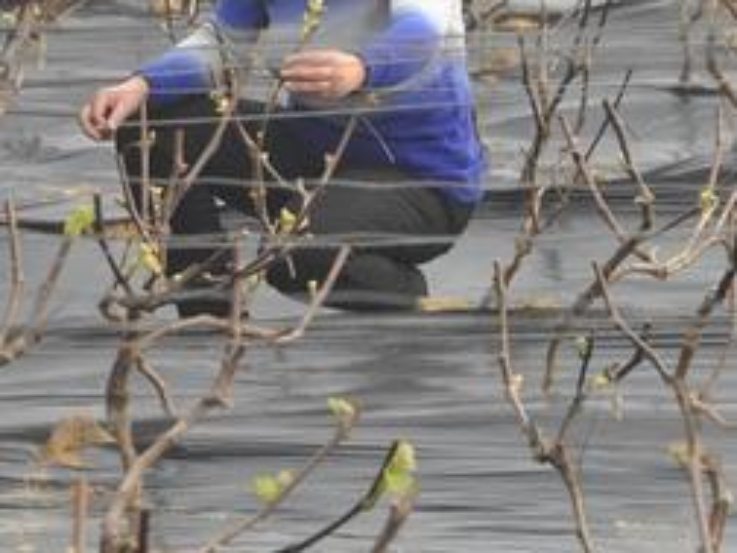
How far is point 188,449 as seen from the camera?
3.79 meters

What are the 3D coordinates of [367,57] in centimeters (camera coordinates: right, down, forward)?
(0, -30, 427)

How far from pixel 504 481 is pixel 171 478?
0.39 m

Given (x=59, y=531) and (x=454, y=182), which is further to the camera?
(x=454, y=182)

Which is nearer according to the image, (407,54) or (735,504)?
(735,504)

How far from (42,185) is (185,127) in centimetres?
133

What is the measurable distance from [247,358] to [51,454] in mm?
458

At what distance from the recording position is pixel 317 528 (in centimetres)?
345

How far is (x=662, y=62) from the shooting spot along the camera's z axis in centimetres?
673

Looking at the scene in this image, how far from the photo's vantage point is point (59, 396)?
4.09m

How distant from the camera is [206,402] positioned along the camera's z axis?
2.67 metres

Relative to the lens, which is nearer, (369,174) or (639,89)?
(369,174)

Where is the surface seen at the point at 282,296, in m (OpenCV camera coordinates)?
(-0.13, 0.03, 4.61)

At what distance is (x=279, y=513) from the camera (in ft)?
11.5

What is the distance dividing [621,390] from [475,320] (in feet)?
1.28

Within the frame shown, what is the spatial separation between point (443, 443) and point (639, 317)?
658 mm

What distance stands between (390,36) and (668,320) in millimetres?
572

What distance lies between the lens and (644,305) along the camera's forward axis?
4549mm

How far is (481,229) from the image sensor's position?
204 inches

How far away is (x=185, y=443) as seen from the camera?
12.4ft

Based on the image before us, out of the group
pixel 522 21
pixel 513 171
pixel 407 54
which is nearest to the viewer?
pixel 407 54

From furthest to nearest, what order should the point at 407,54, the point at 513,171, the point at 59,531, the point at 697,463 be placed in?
1. the point at 513,171
2. the point at 407,54
3. the point at 59,531
4. the point at 697,463

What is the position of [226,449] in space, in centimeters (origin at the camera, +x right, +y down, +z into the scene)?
(-17, 21, 378)
